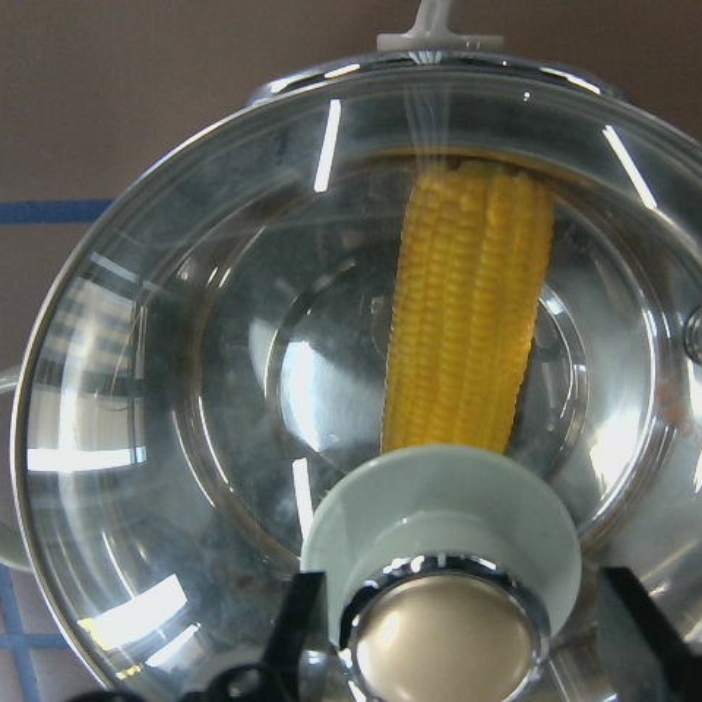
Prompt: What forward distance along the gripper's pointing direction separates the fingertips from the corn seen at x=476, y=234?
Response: about 5.9 cm

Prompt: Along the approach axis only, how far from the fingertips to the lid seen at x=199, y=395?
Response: about 10.6 cm

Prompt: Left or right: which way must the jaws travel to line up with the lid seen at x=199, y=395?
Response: left

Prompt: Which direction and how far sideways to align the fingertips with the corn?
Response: 0.8 cm right

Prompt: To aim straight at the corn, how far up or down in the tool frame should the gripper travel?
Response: 9.0 cm up

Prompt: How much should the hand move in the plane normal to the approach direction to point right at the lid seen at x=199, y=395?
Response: 9.4 cm left; 3.2 cm up

